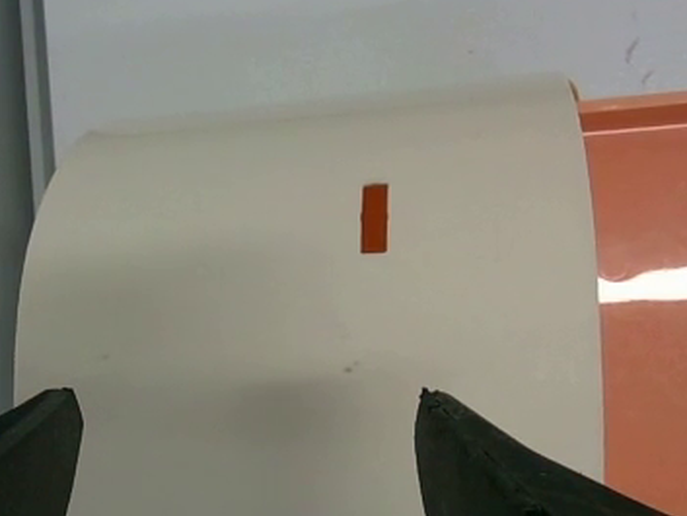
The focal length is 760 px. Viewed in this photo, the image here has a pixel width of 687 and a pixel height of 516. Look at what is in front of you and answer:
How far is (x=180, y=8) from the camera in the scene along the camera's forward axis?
47.5cm

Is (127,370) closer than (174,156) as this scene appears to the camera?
Yes

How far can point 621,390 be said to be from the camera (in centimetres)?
25.4

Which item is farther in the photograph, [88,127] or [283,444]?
[88,127]

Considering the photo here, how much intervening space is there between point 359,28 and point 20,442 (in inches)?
15.21

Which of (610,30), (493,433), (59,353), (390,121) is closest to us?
(493,433)

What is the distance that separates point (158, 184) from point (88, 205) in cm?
2.3

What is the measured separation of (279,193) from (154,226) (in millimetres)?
38

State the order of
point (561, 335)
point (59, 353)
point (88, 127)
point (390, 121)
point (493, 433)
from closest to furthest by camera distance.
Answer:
point (493, 433), point (561, 335), point (59, 353), point (390, 121), point (88, 127)

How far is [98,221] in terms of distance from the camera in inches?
8.95

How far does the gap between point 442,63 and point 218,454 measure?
0.31 m

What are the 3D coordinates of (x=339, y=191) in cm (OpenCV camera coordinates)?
(-0.2, -1.8, 21.8)

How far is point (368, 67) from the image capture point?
45.7 cm

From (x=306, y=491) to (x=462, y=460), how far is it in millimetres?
93

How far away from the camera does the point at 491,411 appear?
0.19 metres

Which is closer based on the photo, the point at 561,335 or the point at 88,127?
the point at 561,335

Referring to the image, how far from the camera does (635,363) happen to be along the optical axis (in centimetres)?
25.5

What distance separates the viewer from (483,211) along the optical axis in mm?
207

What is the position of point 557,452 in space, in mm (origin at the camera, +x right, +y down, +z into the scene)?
(52, 48, 189)

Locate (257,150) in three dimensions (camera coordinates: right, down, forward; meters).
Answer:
(-0.027, -0.032, 0.235)

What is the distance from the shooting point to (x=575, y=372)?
19.0cm

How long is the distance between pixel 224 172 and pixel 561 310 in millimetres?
104

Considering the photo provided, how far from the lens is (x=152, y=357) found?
0.688 ft
